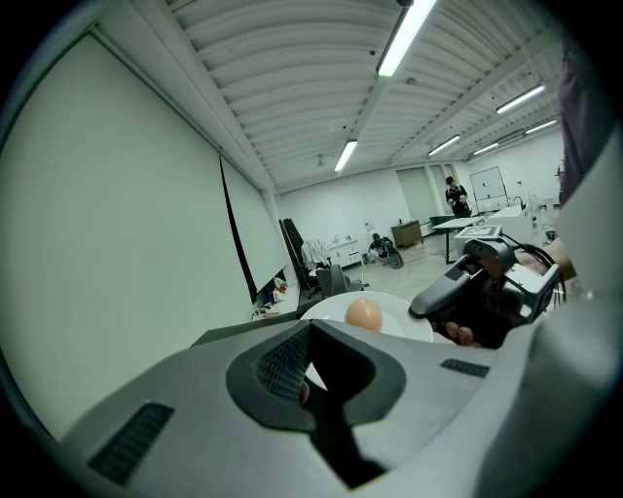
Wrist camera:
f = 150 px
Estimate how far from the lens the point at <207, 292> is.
Depth: 0.85 m.
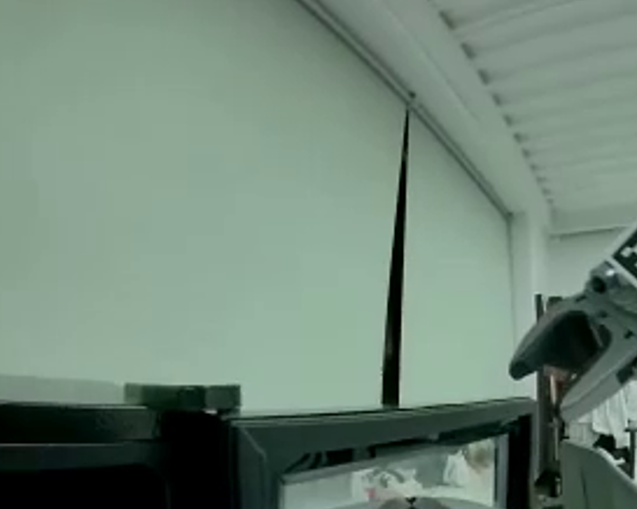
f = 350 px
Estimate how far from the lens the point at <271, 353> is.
Depth: 1.10 m.
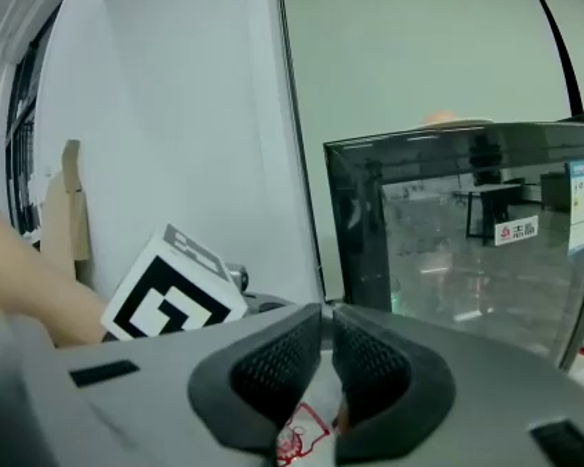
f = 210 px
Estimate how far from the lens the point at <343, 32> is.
Depth: 0.66 m.
